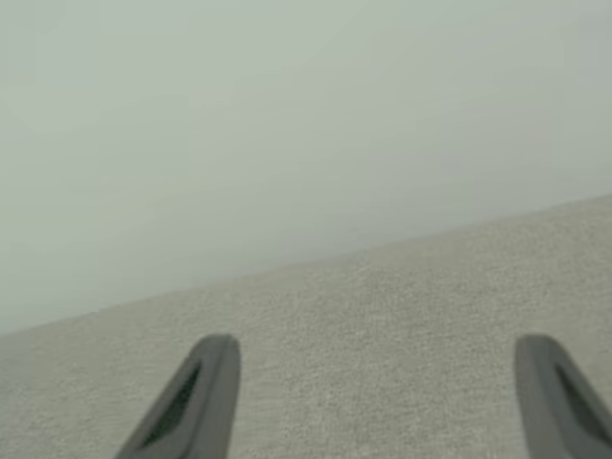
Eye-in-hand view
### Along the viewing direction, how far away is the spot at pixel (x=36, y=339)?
53 cm

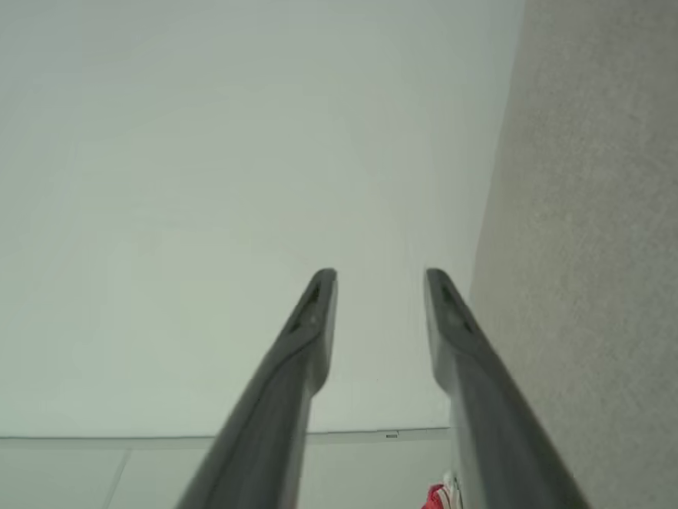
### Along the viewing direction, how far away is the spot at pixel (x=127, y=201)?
65 cm

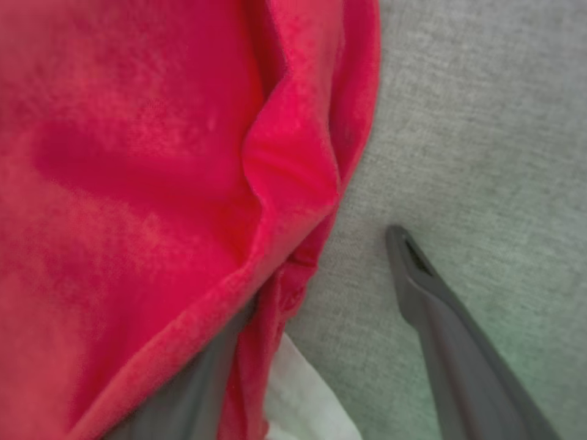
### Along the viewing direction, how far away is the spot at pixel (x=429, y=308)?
7 cm

